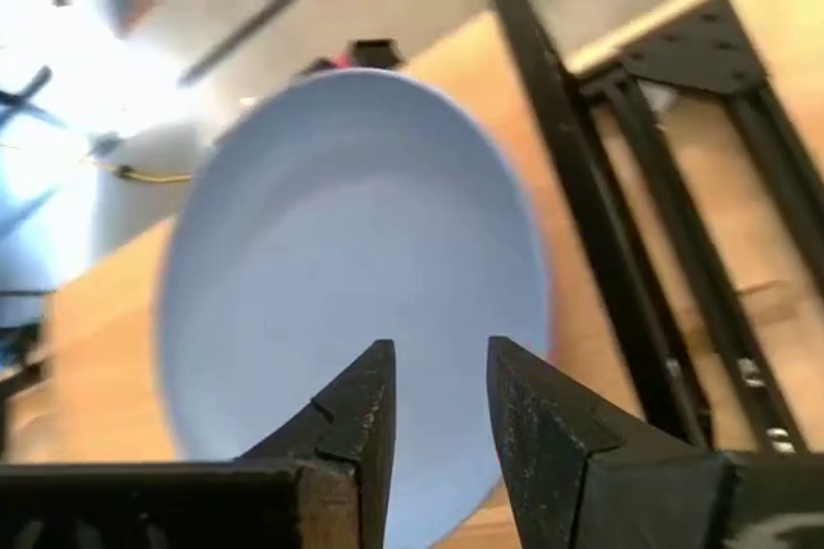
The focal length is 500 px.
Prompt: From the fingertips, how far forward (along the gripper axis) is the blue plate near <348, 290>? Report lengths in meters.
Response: 0.114 m

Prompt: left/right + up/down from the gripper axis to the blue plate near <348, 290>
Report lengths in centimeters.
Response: left: 3.2 cm / down: 3.1 cm

